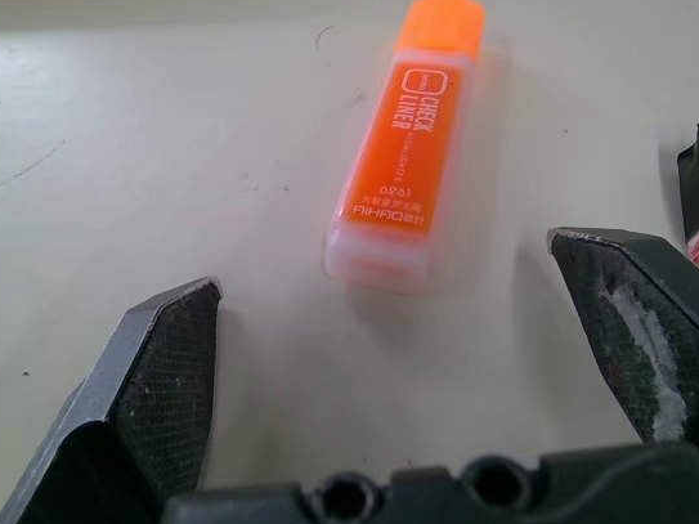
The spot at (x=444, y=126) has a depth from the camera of 12.2 cm.
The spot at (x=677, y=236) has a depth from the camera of 12.7 cm.
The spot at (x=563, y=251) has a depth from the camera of 9.9 cm.
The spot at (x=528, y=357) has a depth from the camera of 10.6 cm.
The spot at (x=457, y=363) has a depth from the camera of 10.6 cm.
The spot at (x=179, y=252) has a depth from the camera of 12.1 cm.
